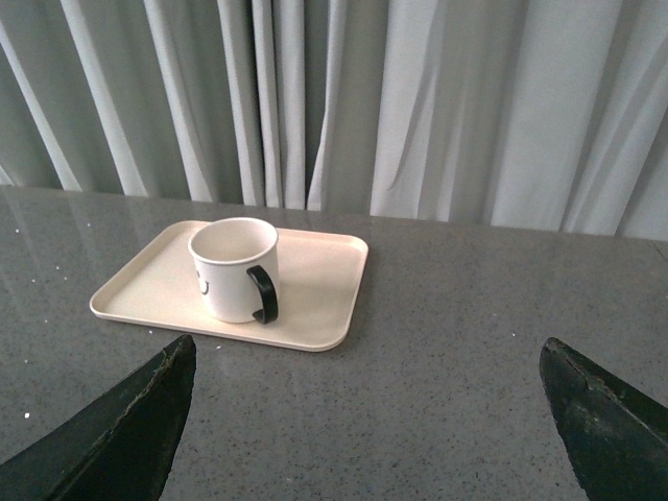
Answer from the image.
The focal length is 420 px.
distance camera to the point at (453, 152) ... 593 mm.
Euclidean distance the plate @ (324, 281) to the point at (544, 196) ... 341 mm.
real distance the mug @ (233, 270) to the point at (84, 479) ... 351 mm.
